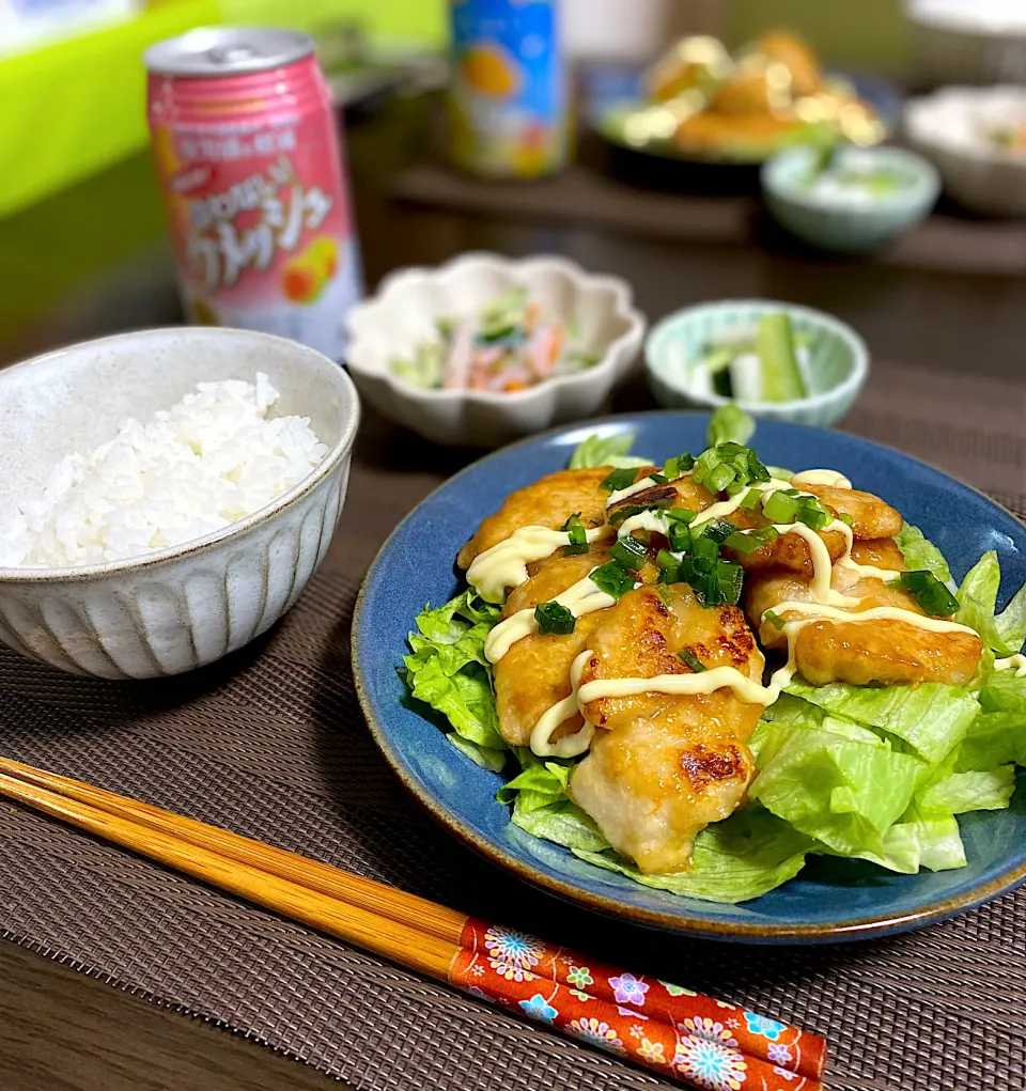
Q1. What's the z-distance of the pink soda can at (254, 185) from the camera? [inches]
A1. ~20.9 in.

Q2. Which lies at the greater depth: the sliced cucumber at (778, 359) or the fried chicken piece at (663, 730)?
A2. The sliced cucumber.

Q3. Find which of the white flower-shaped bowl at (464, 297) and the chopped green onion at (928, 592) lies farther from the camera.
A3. The white flower-shaped bowl.

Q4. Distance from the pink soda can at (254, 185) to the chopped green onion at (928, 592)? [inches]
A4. ~11.0 in.

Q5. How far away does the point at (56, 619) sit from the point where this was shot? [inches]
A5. ~15.7 in.

